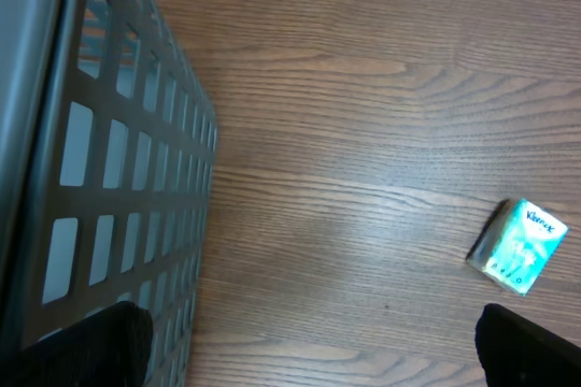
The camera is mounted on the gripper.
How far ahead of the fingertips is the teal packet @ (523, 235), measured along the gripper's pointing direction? About 188 mm, forward only.
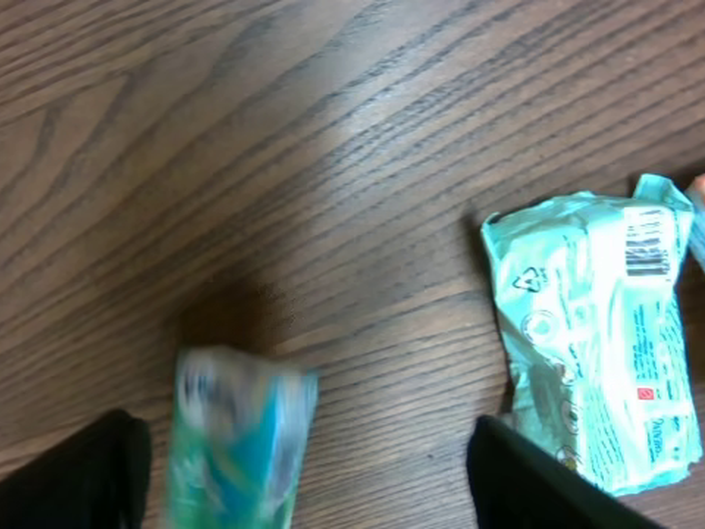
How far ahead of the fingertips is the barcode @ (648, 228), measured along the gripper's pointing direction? About 85 mm, forward only.
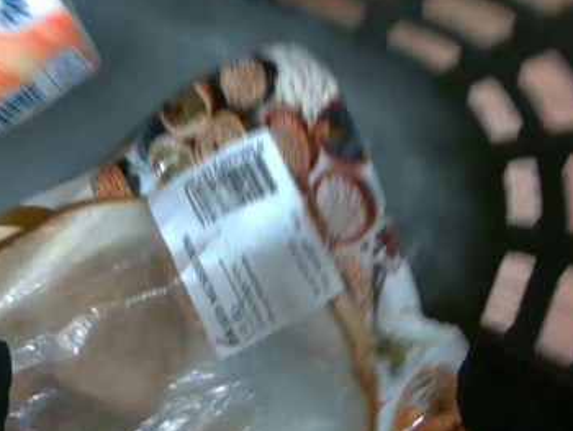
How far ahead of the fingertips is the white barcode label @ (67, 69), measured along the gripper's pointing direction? About 84 mm, forward only.
